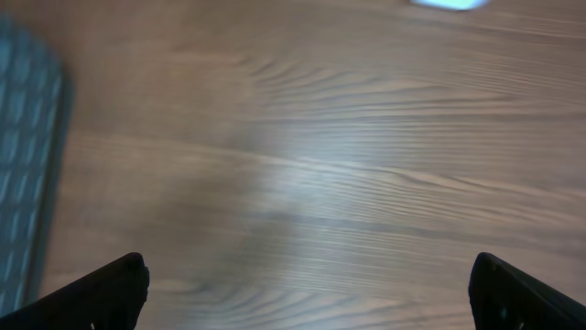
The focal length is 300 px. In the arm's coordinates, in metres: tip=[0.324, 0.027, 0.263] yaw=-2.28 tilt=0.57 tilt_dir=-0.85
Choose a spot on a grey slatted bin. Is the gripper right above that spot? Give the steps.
Grey slatted bin: pixel (35, 94)
Where the gripper would land: (272, 216)
Offset right in the picture ≈ -0.230 m
Offset up in the picture ≈ 0.118 m
Picture right, in the arm's axes = (cos(yaw), sin(yaw)) = (cos(-2.28), sin(-2.28)) = (-0.651, -0.759)
Picture up, in the arm's axes = (-sin(yaw), cos(yaw)) = (0.759, -0.651)
Move = offset right × picture right + offset up × picture up = -0.230 × (-0.651, -0.759) + 0.118 × (0.759, -0.651) = (0.239, 0.098) m
Goal = tip + move = (0.324, 0.027) + (0.239, 0.098) = (0.563, 0.125) m
Distance to move = √(0.239² + 0.098²) = 0.258 m
Lined up (within 0.02 m)? 0.258 ≥ 0.02, so no
